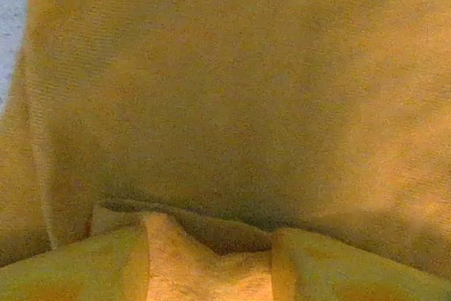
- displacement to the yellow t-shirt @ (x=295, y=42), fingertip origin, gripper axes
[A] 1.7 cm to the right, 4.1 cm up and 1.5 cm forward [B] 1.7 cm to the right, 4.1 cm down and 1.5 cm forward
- [A]
